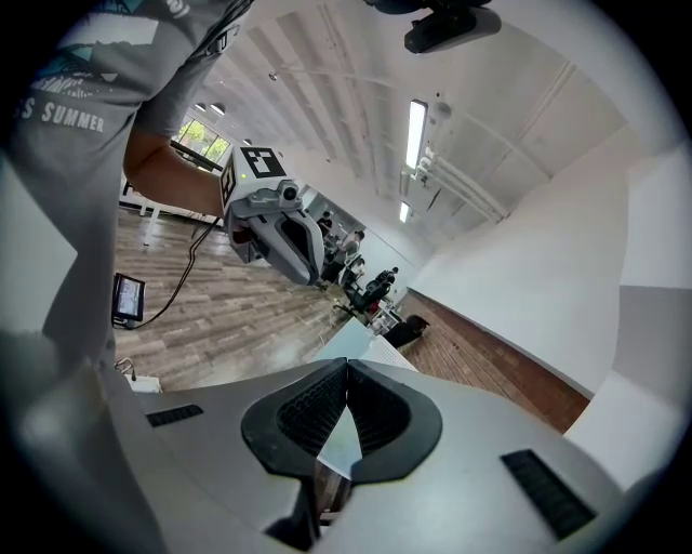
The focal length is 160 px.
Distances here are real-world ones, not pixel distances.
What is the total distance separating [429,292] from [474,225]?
168.5cm

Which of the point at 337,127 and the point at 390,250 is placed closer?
the point at 337,127

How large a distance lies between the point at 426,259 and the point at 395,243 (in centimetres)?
110.7

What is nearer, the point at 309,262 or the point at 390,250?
the point at 309,262

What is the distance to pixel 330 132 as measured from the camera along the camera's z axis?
3601mm

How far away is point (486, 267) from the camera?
130.2 cm

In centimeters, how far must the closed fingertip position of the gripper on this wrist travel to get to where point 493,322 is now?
109.6

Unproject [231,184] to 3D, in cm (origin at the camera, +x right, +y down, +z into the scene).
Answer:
(-13.9, -11.4, 15.5)

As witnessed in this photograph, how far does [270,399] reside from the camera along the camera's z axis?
62mm

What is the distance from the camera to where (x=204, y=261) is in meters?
1.68

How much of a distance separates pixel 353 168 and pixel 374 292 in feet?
13.89

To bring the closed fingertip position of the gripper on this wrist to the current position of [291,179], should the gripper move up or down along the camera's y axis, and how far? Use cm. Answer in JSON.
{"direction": "up", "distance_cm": 18.8}

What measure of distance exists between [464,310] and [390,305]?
201.1 centimetres

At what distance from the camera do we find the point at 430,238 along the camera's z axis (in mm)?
4597

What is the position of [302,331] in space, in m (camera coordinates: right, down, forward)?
(-0.617, 0.685, 2.070)

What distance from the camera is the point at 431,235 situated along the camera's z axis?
442.9 cm

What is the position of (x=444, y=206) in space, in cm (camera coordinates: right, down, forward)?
(194.3, -149.5, 287.8)

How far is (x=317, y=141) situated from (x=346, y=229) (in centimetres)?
326.4

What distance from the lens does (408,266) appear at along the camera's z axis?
16.499 feet

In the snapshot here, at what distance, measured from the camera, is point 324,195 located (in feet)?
17.16

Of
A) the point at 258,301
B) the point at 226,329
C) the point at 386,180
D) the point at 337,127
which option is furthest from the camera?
the point at 386,180

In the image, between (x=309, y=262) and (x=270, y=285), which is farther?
(x=270, y=285)

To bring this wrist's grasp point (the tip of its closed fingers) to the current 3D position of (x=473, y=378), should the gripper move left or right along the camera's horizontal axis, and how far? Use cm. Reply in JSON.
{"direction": "right", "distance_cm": 75.3}

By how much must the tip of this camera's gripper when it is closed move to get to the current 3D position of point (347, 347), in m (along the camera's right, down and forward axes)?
(-0.001, 0.384, 0.901)

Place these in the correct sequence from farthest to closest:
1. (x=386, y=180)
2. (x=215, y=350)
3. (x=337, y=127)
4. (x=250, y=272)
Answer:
(x=386, y=180)
(x=337, y=127)
(x=250, y=272)
(x=215, y=350)

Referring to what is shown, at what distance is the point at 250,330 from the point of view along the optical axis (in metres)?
1.47

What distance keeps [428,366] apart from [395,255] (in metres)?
4.19
